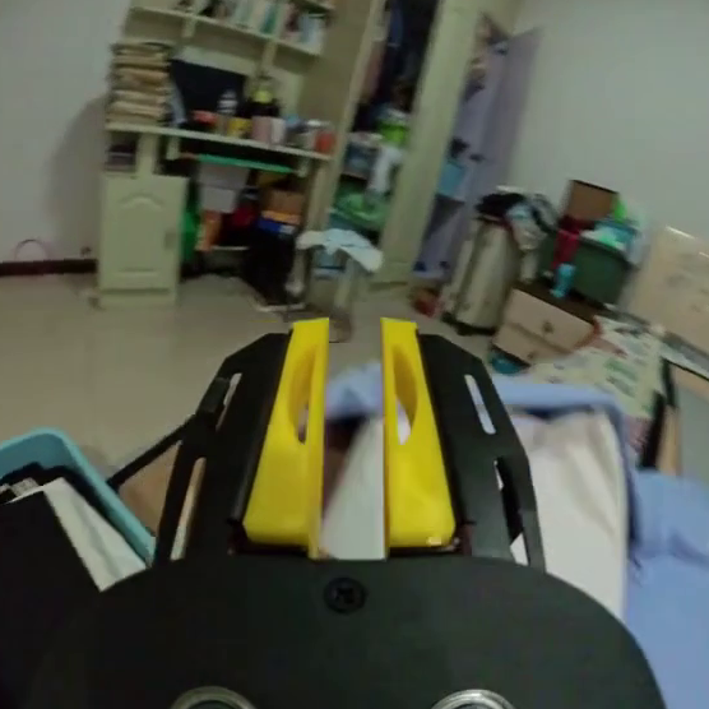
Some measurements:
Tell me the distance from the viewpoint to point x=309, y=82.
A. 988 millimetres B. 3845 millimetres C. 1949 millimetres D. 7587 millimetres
C. 1949 millimetres

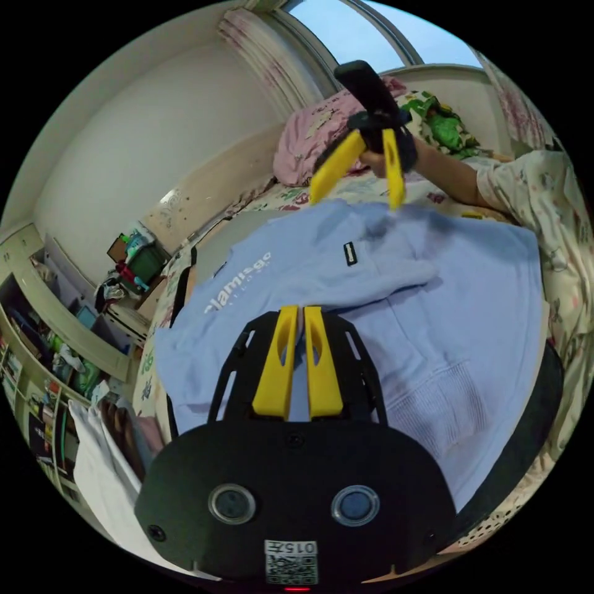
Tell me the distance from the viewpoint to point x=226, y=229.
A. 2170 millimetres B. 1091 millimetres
B. 1091 millimetres

